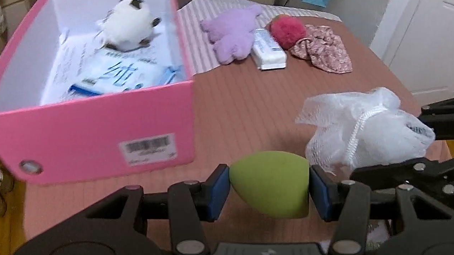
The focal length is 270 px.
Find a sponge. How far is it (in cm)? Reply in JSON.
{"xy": [270, 180], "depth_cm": 13.5}
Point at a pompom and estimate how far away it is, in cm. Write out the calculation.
Location: (286, 29)
Edges: (277, 16), (296, 42)
Span in the image = sqrt((296 - 277)^2 + (42 - 16)^2) = 32 px
Real span ≈ 5.0 cm
Distance from the camera = focal length * real span / span in the image = 270 * 5.0 / 32 = 42.2 cm
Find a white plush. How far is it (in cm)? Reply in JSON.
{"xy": [128, 25], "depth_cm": 32.2}
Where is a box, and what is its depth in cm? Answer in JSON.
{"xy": [139, 130], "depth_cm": 19.2}
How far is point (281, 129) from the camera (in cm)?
30.9
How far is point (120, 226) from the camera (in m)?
0.06
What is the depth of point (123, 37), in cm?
32.5
